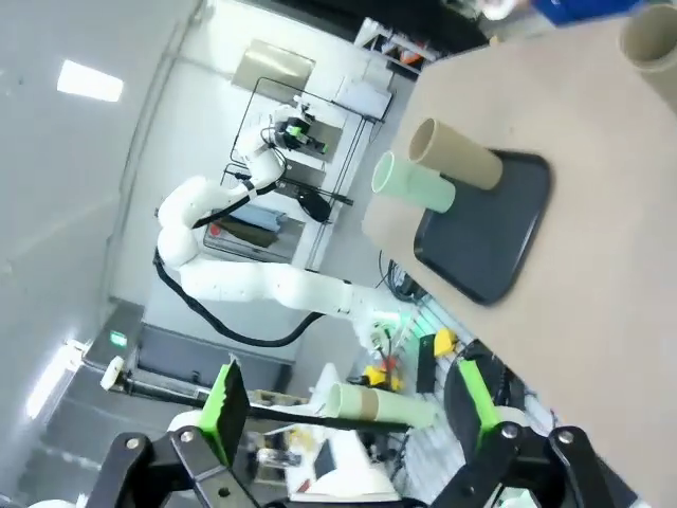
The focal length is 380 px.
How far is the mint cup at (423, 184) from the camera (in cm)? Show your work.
Physical size ≈ 17.2 cm
Opposite edges: (375, 170), (455, 194)
Apparent size = √((455 − 375)² + (194 − 170)²) = 84 px
Distance = focal length × physical size / apparent size = 380 × 17.2 / 84 = 77.8 cm
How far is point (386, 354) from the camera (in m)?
1.055
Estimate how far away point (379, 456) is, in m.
0.971
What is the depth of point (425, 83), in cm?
107.2
